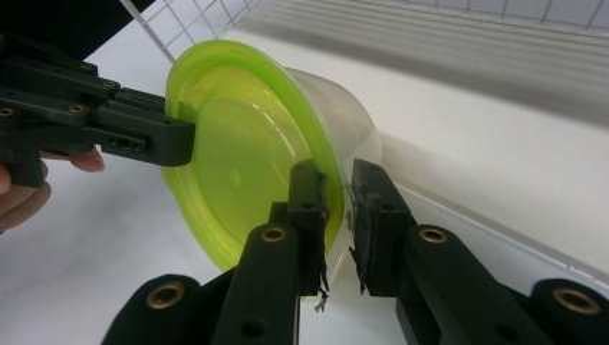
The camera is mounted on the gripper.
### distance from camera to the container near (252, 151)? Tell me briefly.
Looks like 14 cm.

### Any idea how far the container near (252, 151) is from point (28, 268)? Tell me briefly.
About 25 cm, straight-line.

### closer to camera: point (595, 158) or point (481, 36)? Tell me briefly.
The closer one is point (595, 158).

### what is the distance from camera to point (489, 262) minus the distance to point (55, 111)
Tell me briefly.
Just about 3 cm.

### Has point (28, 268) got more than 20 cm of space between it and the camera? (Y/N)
Y.

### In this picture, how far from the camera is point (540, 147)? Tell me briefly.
The camera is 17 cm from point (540, 147).

